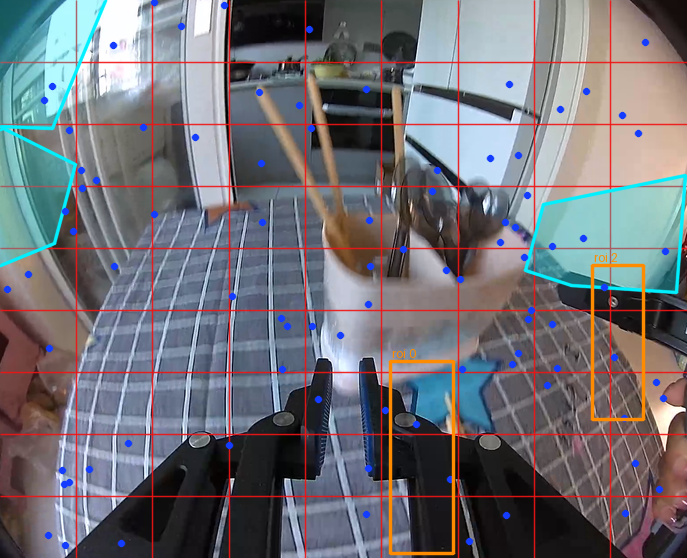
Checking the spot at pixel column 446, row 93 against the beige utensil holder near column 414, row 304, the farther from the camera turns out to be the spot at pixel column 446, row 93.
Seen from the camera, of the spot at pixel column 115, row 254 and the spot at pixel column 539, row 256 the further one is the spot at pixel column 115, row 254.
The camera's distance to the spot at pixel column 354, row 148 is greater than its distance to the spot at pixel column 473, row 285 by 64 inches.
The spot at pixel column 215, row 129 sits 15 inches from the camera.
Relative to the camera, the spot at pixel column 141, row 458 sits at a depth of 6 inches.
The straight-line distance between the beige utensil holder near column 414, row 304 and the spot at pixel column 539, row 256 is 17 inches.
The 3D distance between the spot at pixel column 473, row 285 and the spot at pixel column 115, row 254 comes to 30 inches.
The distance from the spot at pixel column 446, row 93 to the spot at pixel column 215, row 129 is 33 inches.
